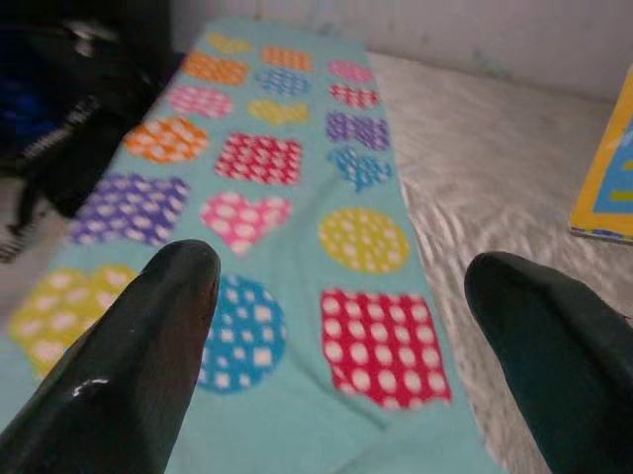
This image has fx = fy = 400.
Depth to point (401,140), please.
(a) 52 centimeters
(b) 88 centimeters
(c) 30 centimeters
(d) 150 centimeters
b
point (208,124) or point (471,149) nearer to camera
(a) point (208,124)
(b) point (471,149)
a
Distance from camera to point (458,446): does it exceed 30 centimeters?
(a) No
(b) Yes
b
